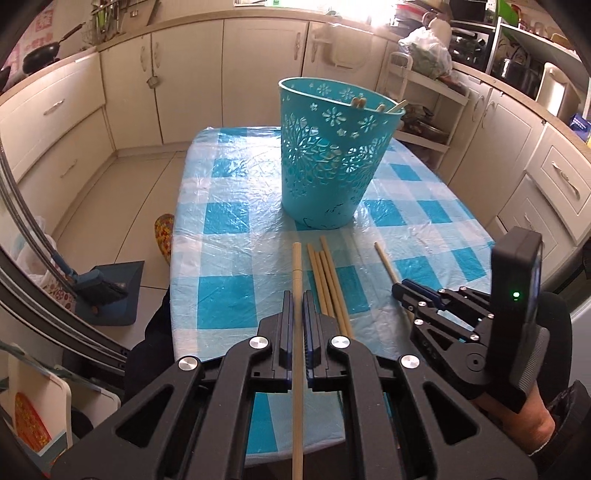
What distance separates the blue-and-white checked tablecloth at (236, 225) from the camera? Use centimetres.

26.5 cm

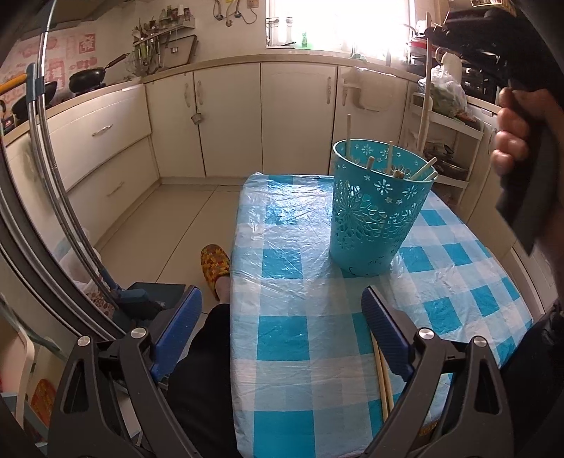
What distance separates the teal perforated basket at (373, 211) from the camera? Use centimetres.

21.2 cm

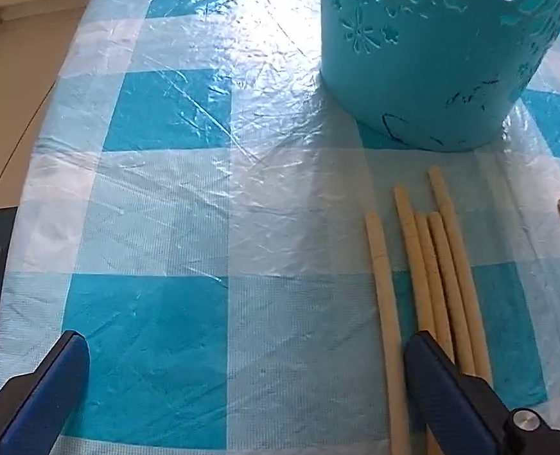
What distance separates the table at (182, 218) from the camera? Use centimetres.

13.9 cm

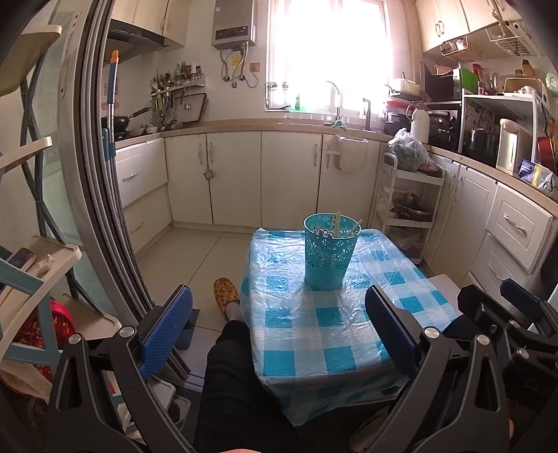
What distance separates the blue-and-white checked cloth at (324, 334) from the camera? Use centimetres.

38.4 cm

